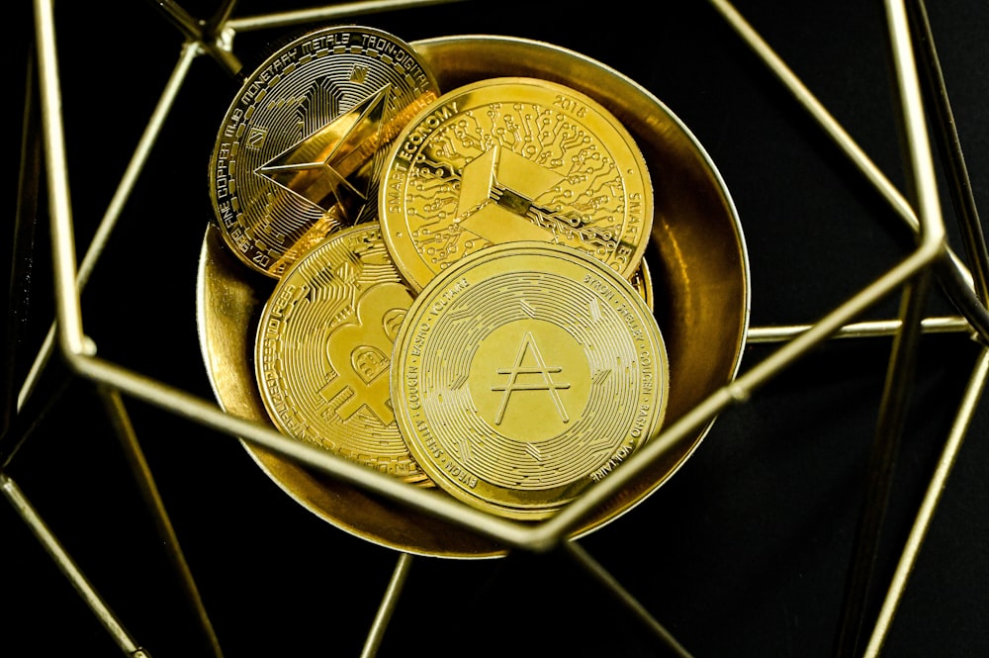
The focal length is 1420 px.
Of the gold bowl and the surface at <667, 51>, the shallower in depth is the gold bowl.
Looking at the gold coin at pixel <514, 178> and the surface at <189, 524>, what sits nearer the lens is the gold coin at pixel <514, 178>.
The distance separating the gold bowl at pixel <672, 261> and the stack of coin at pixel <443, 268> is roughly 4.1 centimetres.
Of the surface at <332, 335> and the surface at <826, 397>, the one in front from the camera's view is the surface at <332, 335>.
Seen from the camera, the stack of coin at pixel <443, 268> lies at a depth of 20.9 centimetres.
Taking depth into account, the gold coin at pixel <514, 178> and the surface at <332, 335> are 3.7 centimetres apart.
